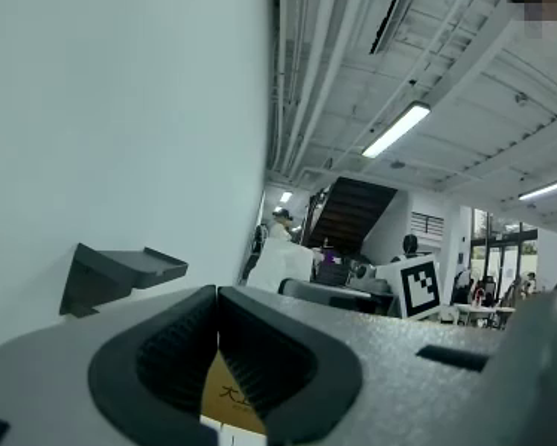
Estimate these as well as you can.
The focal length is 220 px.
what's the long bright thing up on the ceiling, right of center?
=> It's a long ceiling light fixture that's switched on.
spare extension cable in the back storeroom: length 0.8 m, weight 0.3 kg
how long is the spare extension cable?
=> The spare extension cable is 0.8 m long.
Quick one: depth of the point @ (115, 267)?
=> Approx. 0.20 m.
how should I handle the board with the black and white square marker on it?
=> Hold it by the edges and keep the printed pattern clean and uncovered so cameras can still read it.
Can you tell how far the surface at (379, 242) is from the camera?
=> Approx. 4.90 m.
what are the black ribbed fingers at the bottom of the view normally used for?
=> They're gripper fingers, used for grasping and holding objects.
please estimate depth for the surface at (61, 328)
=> Approx. 0.05 m.
